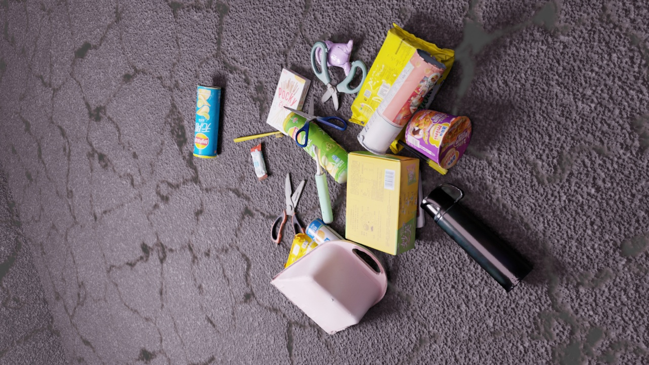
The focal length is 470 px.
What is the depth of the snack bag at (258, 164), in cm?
131.4
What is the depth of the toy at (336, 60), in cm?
110.9
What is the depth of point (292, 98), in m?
1.209
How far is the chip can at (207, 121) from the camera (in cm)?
139.4
